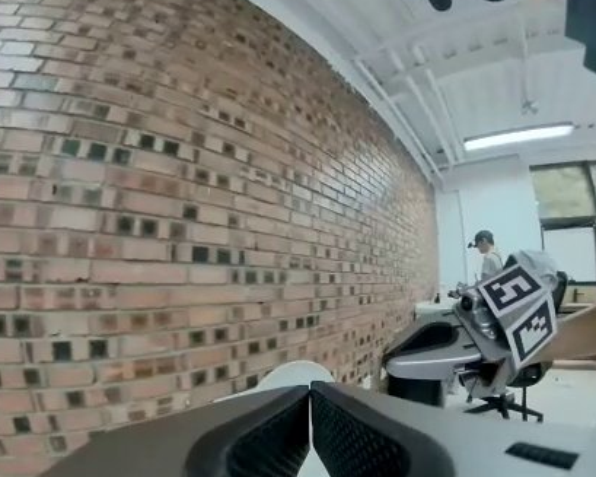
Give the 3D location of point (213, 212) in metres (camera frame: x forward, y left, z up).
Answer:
(0.670, 0.261, 0.085)

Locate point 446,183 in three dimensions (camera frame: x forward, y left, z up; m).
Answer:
(2.930, -2.205, 0.902)

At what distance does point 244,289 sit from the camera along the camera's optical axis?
703 mm

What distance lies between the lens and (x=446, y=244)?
2784 mm

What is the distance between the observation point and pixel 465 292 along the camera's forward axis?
217 mm

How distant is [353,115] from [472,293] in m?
1.529

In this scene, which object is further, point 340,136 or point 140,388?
point 340,136

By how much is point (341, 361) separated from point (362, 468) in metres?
1.127

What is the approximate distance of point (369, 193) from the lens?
1.425m

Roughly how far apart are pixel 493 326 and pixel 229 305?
2.151 feet

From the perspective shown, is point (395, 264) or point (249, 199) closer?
point (249, 199)

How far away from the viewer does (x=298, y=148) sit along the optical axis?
98.7cm

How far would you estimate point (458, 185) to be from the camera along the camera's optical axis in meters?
2.792

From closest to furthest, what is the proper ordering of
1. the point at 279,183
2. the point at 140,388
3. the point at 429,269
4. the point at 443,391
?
the point at 140,388, the point at 279,183, the point at 443,391, the point at 429,269

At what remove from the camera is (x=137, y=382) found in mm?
426

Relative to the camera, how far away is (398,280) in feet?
5.360

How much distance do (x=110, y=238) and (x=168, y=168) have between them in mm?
251
